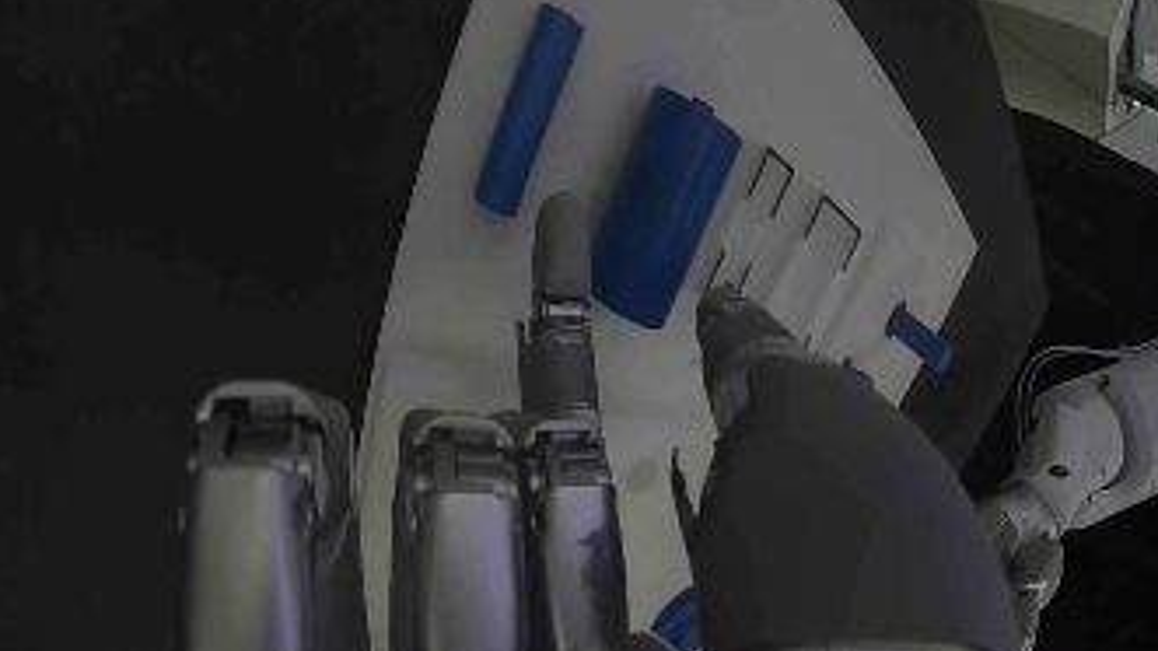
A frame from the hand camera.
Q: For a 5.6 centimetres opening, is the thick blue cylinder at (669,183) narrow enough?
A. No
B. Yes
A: B
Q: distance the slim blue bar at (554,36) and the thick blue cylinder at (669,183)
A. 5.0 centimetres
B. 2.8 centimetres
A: A
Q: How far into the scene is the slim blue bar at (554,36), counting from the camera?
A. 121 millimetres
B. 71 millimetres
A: A
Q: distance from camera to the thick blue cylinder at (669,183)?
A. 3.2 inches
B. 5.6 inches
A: B
